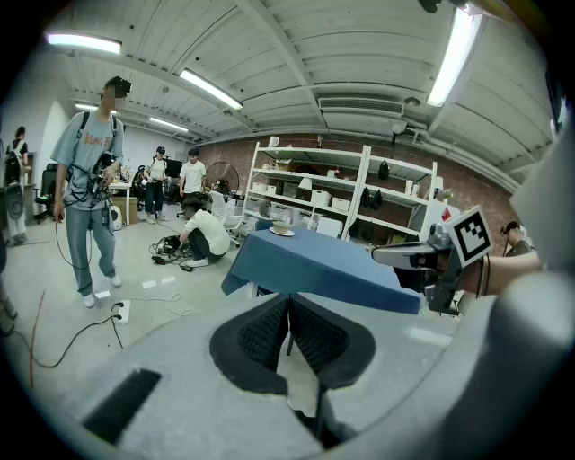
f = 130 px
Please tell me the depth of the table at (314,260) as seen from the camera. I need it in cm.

53.5 centimetres

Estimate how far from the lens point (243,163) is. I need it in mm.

3527 millimetres

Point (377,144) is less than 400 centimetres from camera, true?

yes

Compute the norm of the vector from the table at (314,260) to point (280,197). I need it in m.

1.869 metres

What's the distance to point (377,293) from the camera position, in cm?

42.9 centimetres

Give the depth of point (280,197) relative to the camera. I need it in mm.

2274 millimetres

